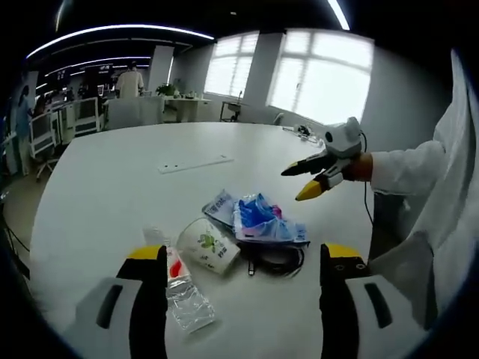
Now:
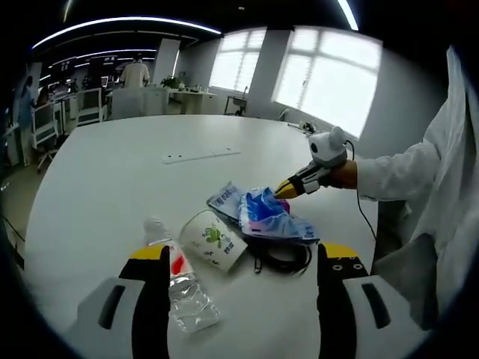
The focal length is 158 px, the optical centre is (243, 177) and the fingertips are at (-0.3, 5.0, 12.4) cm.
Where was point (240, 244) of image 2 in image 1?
[233, 249]
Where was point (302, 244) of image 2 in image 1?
[294, 247]
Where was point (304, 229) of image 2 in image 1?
[296, 233]
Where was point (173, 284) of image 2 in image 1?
[172, 287]
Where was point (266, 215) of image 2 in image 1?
[259, 221]
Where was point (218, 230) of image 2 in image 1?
[212, 236]
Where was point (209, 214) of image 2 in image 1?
[204, 221]
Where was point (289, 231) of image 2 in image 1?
[282, 235]
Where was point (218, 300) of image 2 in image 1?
[214, 301]
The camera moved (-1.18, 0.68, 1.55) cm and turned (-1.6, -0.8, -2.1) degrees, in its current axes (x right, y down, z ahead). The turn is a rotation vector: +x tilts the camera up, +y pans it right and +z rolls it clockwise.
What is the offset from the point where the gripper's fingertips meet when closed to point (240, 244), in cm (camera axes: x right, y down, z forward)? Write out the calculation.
Same point in image 1: (233, 249)
Lens distortion: small
Corrected for the turn = (233, 249) rotated by (1.6, 0.8, 2.1) degrees = (233, 243)
Parallax in x = 233 - 240 = -7 px, too small to triangulate
Depth ≈ 19.7 cm
Right of the camera ≈ -0.4 cm
Down from the camera ≈ 8.9 cm
Offset = (right, down, depth) - fingertips = (-0.4, 8.9, 19.7) - (-0.3, 5.0, 12.4) = (-0.1, 3.9, 7.3) cm
Is that point where the fingertips would close? no
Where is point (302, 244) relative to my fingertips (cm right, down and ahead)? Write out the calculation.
Same point in image 1: (294, 247)
Lens distortion: too large to triangulate
Depth ≈ 25.0 cm
Right of the camera ≈ 10.5 cm
Down from the camera ≈ 12.0 cm
Offset = (right, down, depth) - fingertips = (10.5, 12.0, 25.0) - (-0.3, 5.0, 12.4) = (10.8, 7.0, 12.6) cm
Is that point where the fingertips would close? no
